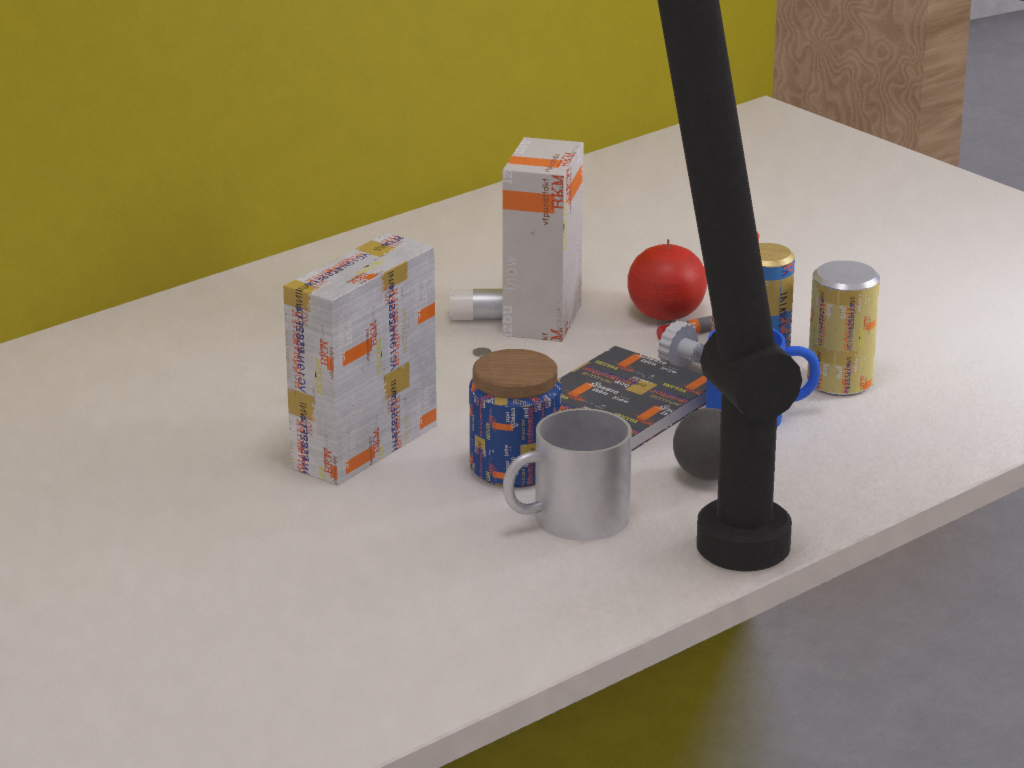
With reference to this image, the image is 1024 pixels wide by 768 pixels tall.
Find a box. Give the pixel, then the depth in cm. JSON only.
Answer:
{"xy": [360, 357], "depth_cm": 251.0}

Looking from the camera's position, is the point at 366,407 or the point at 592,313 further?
the point at 592,313

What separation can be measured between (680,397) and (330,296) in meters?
0.40

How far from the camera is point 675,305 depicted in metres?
2.82

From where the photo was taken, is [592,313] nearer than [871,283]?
No

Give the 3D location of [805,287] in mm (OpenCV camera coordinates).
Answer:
(317, -104, 2935)

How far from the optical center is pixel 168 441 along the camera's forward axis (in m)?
2.62

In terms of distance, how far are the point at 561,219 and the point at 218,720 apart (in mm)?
771

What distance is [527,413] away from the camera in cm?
249.3

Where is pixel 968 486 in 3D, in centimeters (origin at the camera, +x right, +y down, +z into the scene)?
(42.6, 9.6, 253.4)

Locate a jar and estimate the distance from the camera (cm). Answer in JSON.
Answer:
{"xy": [509, 411], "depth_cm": 249.1}

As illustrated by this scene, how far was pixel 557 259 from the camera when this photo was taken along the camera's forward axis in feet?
9.10

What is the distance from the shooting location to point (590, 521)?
243.5 cm

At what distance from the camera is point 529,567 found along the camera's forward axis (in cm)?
240.1

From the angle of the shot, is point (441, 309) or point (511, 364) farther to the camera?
point (441, 309)

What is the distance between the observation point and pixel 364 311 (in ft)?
8.19

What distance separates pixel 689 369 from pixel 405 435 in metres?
0.33

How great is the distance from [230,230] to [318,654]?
805 millimetres

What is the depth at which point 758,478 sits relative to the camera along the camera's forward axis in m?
2.37
